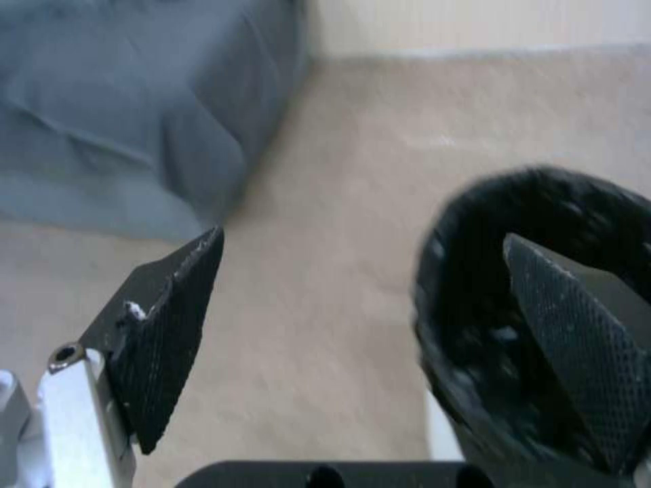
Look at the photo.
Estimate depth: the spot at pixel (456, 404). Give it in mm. Approximately 240 mm
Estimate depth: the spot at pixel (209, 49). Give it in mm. Approximately 664 mm
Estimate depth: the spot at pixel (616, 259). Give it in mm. Approximately 335 mm
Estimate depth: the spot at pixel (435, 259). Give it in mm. Approximately 315 mm
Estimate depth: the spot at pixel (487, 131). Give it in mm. Approximately 855 mm
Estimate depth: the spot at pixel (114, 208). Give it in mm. Approximately 776 mm
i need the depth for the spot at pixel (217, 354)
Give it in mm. Approximately 599 mm
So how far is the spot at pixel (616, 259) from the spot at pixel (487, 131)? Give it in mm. Approximately 583 mm
